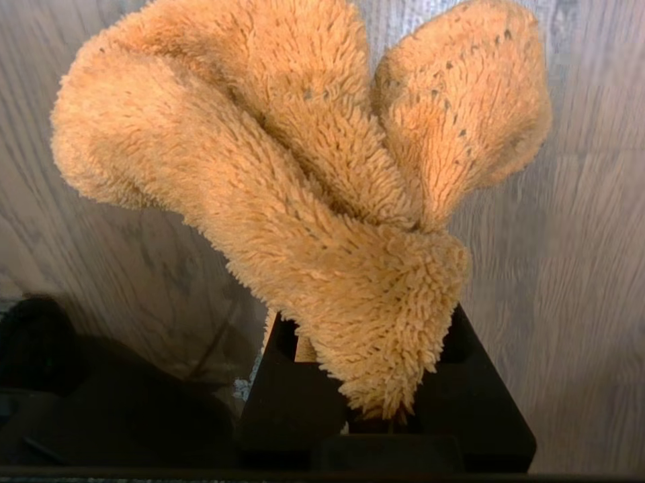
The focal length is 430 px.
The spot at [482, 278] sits 48 cm from the camera.
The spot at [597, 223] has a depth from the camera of 45 cm.
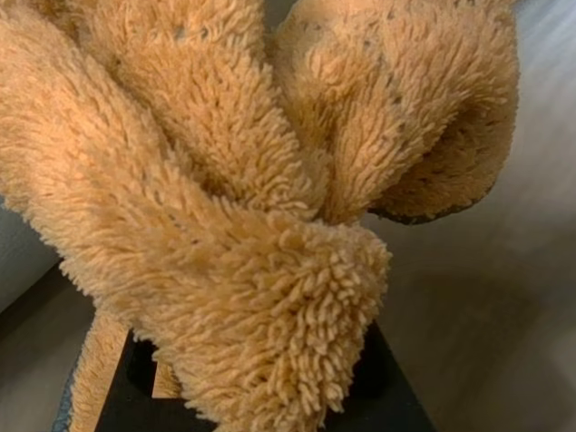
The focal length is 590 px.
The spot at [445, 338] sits 24 cm from the camera.
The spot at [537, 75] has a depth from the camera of 22 cm.
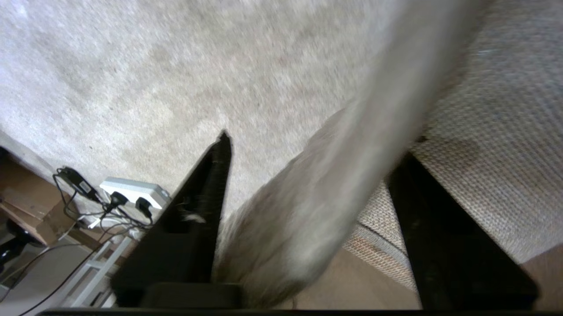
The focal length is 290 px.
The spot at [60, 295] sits 101 cm from the camera.
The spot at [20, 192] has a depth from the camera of 90 cm.
